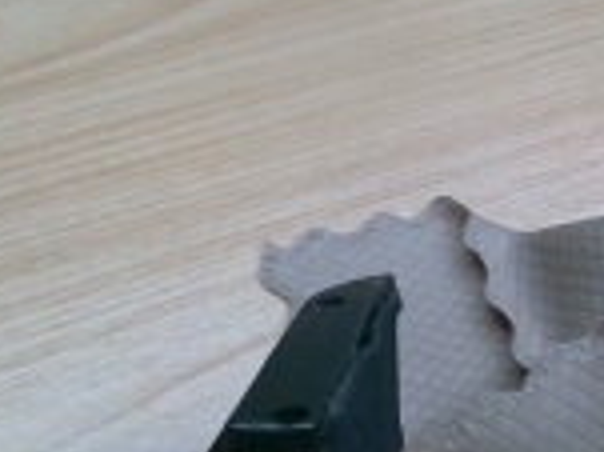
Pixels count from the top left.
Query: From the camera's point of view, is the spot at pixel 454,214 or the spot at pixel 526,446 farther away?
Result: the spot at pixel 454,214
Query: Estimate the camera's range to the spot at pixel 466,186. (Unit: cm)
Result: 18.8 centimetres
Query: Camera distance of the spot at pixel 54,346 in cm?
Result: 15.9 centimetres
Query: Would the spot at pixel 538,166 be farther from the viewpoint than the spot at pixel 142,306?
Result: yes
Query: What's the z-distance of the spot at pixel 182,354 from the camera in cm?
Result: 15.9 centimetres
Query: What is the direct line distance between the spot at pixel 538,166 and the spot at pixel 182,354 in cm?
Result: 8.9 centimetres
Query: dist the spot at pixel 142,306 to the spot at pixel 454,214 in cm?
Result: 6.4 centimetres
